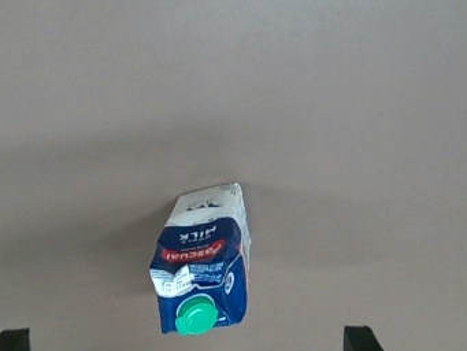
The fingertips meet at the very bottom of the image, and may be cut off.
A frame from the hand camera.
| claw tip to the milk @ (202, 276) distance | 26.2 centimeters |
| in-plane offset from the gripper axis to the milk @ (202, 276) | left 0.3 centimeters; down 7.5 centimeters |
